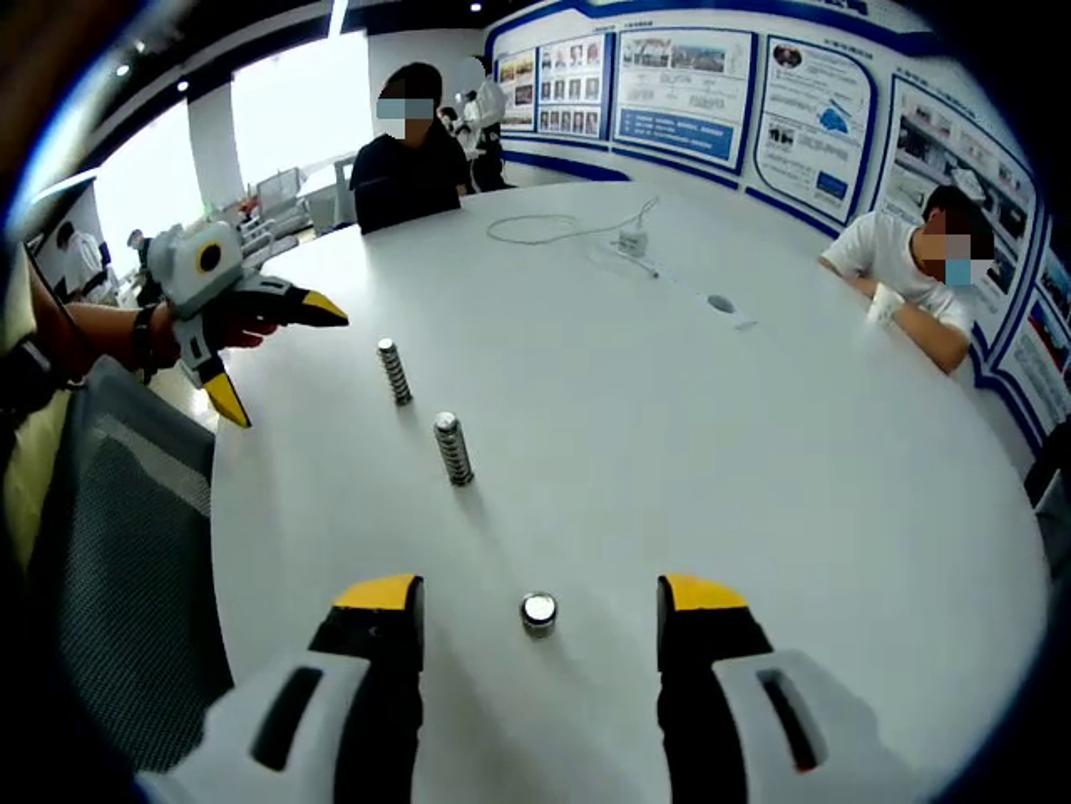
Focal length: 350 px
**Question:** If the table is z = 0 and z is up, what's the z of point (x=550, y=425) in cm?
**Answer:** about 0.0 cm

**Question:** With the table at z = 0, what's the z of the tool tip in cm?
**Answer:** about 6.5 cm

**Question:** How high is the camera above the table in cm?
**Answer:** about 19.9 cm

